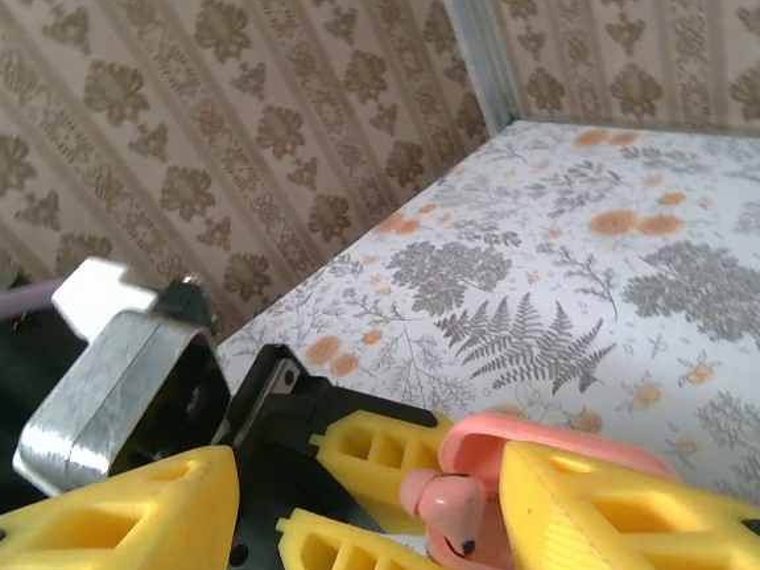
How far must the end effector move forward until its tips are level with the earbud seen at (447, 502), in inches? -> 0.8 inches
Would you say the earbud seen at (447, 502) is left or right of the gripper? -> right
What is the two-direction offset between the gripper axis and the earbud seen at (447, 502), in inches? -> right: 0.8 inches, down: 1.2 inches
